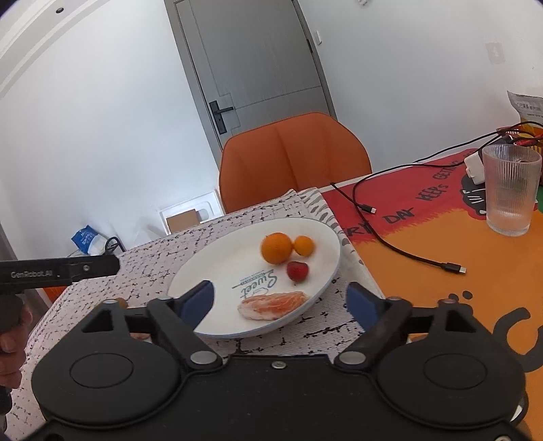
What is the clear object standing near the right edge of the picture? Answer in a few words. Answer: A clear drinking glass
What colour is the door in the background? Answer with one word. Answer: Grey
Exceeds 5 cm in width: the item seen at (297, 271)? Answer yes or no. Answer: No.
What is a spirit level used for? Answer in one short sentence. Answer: It is used to check whether a surface is level or upright.
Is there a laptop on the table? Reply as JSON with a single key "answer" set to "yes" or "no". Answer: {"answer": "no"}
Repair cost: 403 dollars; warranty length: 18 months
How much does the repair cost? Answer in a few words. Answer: 403 dollars
What's the spatial distance between the orange chair seen at (291, 159) and the item seen at (273, 305)? Answer: I'd say 66.5 cm.
